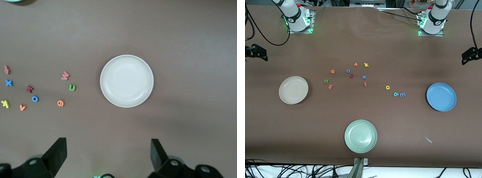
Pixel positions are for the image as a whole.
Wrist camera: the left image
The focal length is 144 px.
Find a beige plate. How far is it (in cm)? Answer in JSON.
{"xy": [126, 80], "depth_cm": 55.1}
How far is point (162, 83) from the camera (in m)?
0.551
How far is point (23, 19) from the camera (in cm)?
53.0
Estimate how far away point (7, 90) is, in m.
0.595
